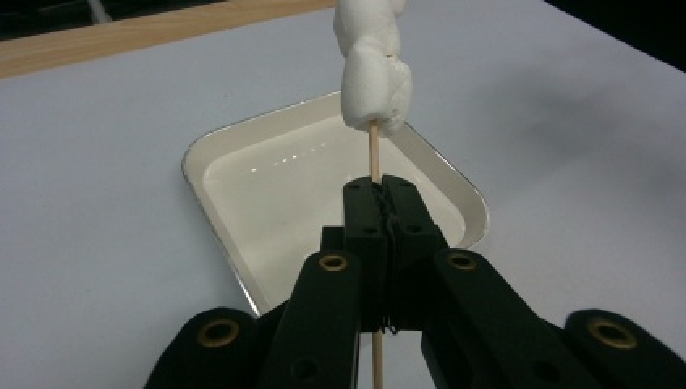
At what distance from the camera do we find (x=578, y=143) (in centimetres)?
29.2

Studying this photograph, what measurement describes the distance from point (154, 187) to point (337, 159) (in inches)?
4.69

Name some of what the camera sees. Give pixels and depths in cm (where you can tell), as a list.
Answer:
- white tray (211, 154): 22.8 cm
- marshmallows (369, 68): 8.4 cm
- marshmallow skewer (372, 149)

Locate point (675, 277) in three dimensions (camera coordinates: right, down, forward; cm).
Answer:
(21.2, 5.3, 22.1)

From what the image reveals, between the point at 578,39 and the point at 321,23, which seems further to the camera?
the point at 578,39

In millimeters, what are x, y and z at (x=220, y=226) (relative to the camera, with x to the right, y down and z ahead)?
(-68, 18, 198)

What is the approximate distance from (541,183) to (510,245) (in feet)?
0.222

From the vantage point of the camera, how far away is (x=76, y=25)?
143.3 cm

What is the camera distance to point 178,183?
0.728 ft

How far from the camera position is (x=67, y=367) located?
6.09 inches

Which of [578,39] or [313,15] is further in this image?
[578,39]

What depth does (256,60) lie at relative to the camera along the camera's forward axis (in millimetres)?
311

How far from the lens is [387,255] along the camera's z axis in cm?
7.9

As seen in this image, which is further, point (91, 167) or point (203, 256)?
point (91, 167)

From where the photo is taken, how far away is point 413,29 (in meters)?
0.378

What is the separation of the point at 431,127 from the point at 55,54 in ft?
1.126

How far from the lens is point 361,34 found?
8.9cm

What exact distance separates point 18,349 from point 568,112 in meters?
0.414
